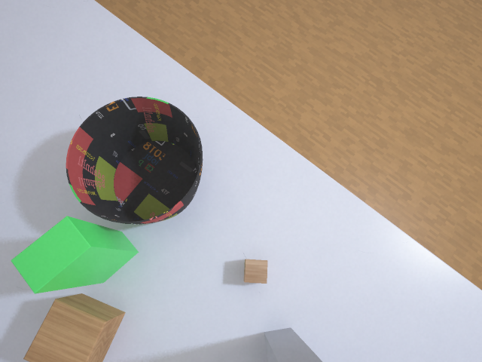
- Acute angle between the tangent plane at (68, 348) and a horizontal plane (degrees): 0
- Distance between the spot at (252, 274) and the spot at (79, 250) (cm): 19.4
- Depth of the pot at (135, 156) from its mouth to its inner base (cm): 9.2
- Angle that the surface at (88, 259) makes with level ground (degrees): 90
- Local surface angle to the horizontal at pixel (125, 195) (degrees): 0
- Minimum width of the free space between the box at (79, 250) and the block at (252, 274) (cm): 14.0
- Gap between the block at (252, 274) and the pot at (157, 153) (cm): 9.9
